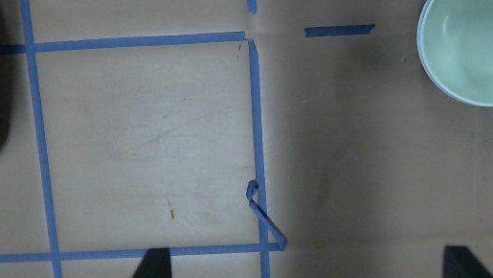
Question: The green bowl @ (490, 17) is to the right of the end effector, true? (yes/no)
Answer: yes

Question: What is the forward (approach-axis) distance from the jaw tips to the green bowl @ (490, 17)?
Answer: roughly 0.310 m

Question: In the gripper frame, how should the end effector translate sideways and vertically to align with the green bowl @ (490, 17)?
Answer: 0.211 m to the right, then 0.102 m up

